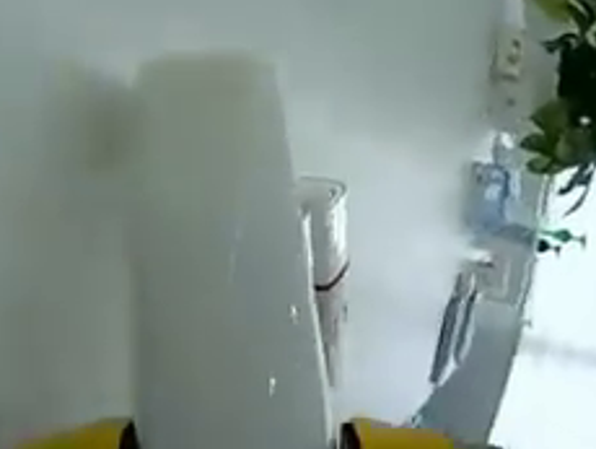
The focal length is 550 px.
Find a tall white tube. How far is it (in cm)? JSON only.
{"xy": [231, 377], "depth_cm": 9.9}
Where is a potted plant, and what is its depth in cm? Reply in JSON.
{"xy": [594, 131], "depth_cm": 78.5}
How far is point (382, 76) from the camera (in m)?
0.35
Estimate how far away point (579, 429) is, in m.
1.78
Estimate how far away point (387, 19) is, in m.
0.34
